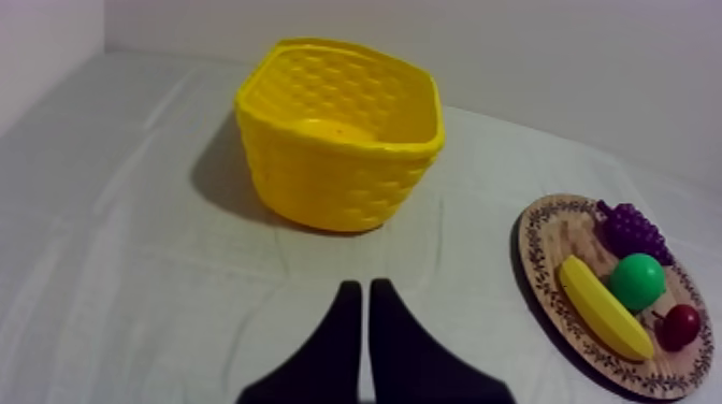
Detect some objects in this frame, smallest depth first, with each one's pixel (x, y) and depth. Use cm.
- yellow banana: [612, 323], 34.0 cm
- red cherry: [681, 325], 35.7 cm
- green ball: [637, 280], 38.3 cm
- purple grape bunch: [626, 232], 47.1 cm
- round wooden plate: [556, 227], 49.2 cm
- yellow basket: [335, 135], 53.4 cm

